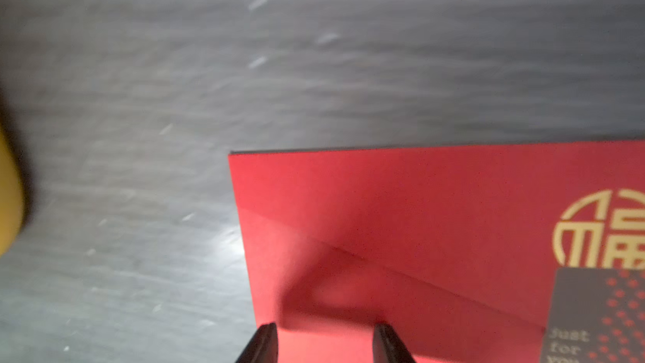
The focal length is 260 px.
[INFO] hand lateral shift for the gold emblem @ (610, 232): right 0.07 m
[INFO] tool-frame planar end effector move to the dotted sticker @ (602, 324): right 0.08 m; up 0.02 m
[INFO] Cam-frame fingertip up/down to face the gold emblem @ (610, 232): up
